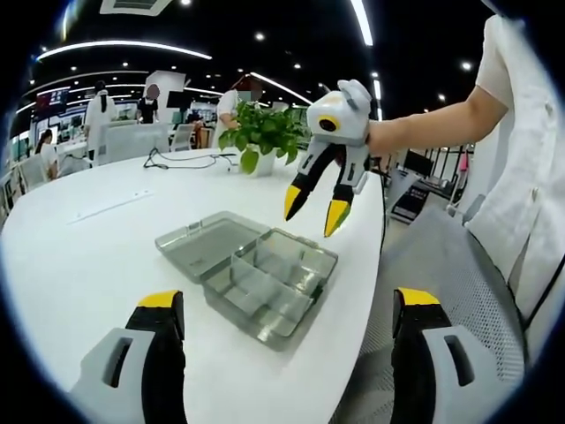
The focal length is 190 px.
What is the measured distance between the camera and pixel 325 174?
1039mm

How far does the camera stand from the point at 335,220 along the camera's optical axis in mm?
219

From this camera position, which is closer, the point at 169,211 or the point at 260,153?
the point at 169,211

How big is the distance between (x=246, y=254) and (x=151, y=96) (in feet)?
14.329

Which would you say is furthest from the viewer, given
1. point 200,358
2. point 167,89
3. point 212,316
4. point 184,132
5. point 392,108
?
point 392,108

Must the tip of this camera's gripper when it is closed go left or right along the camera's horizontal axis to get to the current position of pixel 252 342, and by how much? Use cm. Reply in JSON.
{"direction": "left", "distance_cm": 4.0}

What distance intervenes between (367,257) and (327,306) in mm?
170

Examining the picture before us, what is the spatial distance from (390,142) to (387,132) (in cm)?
1.6

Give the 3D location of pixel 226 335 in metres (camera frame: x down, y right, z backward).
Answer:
(0.137, -0.066, -0.164)

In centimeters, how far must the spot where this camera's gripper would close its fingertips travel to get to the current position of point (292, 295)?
7.5

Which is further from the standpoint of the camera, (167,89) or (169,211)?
(167,89)

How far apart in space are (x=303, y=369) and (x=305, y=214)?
38.5cm

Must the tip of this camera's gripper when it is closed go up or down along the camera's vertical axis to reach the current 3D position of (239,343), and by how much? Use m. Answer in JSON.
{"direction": "down", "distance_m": 0.083}

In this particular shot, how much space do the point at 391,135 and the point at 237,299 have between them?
0.321m

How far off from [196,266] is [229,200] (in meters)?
0.288

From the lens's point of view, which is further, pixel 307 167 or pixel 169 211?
pixel 169 211

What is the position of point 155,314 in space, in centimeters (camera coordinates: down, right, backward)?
(5.2, -6.6, -6.5)

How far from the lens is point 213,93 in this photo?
14.495ft

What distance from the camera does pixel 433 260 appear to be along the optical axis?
214 millimetres

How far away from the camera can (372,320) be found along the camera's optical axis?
22.1cm

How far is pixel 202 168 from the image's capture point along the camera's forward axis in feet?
2.400

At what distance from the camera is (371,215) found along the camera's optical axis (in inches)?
22.78

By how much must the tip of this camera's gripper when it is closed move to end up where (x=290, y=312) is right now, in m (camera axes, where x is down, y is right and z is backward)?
(0.070, 0.002, -0.096)

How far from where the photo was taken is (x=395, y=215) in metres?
2.647

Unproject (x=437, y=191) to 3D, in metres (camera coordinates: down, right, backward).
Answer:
(-0.306, 2.340, -2.174)

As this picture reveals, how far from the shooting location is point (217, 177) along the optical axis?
0.650 meters

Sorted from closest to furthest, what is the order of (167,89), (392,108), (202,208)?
(202,208)
(167,89)
(392,108)
